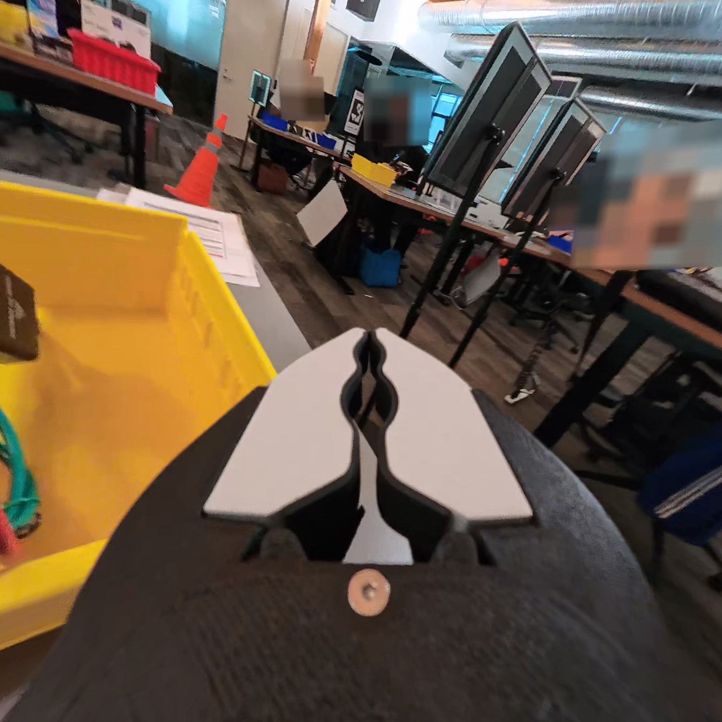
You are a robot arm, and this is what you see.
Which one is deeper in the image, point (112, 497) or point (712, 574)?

Point (712, 574).

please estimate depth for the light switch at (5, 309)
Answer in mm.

199 millimeters.

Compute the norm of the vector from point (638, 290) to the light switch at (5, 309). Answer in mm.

1366 millimeters.

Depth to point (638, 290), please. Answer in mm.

1042 millimeters.

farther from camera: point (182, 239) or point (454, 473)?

Point (182, 239).

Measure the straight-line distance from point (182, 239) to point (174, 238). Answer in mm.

10 millimeters.

